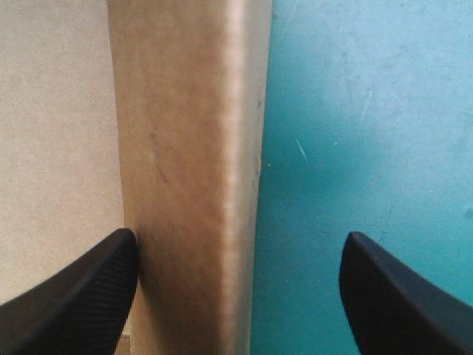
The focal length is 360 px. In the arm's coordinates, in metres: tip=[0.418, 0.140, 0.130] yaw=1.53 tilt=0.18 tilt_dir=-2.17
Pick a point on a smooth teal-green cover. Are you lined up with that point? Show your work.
Smooth teal-green cover: pixel (368, 142)
Where the gripper would land: (239, 256)
Offset right in the picture ≈ 0.047 m
Offset up in the picture ≈ 0.032 m
Picture right, in the arm's axes = (cos(yaw), sin(yaw)) = (cos(1.53), sin(1.53)) = (0.041, 0.999)
Picture up, in the arm's axes = (-sin(yaw), cos(yaw)) = (-0.999, 0.041)
Move = offset right · picture right + offset up · picture up = 0.047 · (0.041, 0.999) + 0.032 · (-0.999, 0.041) = (-0.030, 0.048) m
New position = tip + move = (0.418, 0.140) + (-0.030, 0.048) = (0.388, 0.188) m
Length of the move = √((-0.030)² + 0.048²) = 0.057 m
Lined up (within 0.02 m)? 0.057 ≥ 0.02, so no
